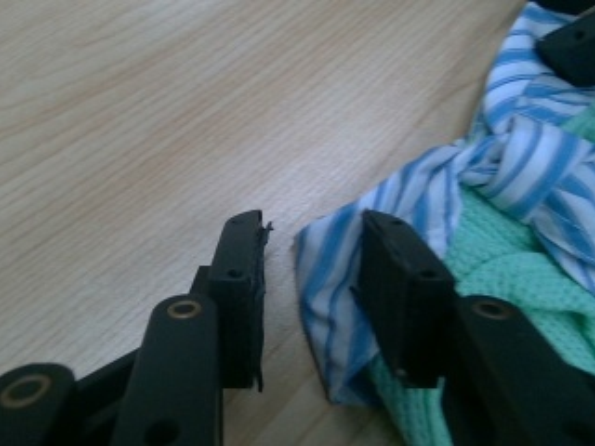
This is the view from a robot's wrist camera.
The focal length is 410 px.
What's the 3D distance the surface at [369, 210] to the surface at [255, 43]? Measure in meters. About 0.077 m.
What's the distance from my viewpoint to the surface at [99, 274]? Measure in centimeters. The surface at [99, 274] sits about 10.6 cm away.
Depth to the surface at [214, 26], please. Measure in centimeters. Roughly 13.5 cm.
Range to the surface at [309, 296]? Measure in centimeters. It's roughly 10.3 cm from the lens.
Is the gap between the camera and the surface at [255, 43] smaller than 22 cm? yes
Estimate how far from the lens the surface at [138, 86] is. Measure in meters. Estimated at 0.125 m.
